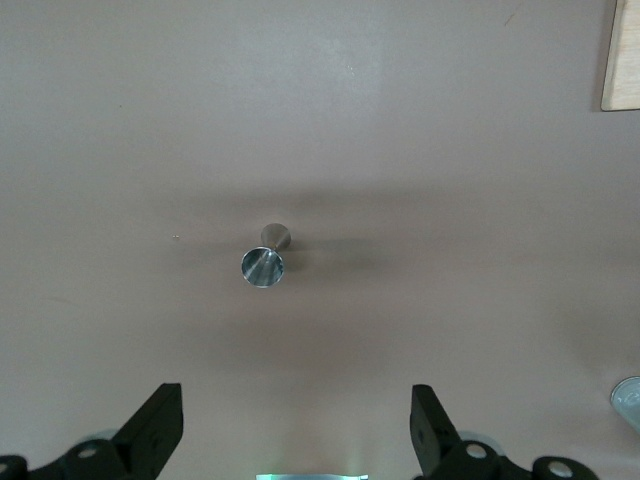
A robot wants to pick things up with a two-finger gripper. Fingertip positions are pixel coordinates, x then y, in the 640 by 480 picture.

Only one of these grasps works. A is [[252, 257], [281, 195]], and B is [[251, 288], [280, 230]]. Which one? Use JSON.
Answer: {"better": "B", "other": "finger_hits_object"}

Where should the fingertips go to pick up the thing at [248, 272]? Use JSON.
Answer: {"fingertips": [[237, 250], [291, 271]]}

